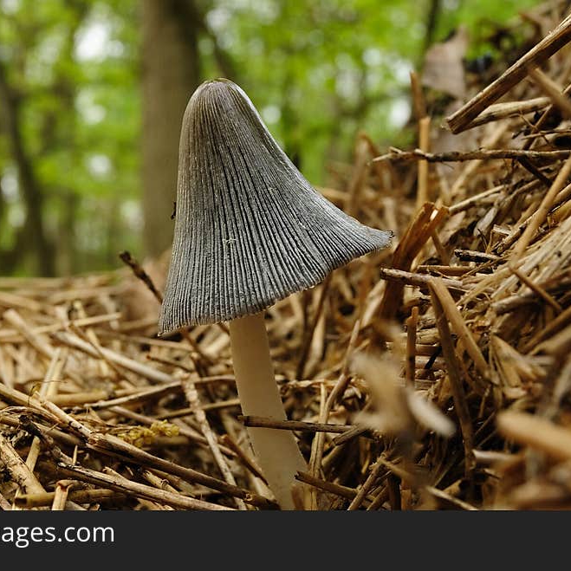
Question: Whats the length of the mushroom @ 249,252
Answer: 0.078 meters

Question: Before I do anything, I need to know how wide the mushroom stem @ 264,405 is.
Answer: 0.007 meters

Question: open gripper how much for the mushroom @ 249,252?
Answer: 0.039 meters

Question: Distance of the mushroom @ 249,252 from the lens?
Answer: 0.164 meters

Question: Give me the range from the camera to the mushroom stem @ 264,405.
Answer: 0.178 meters

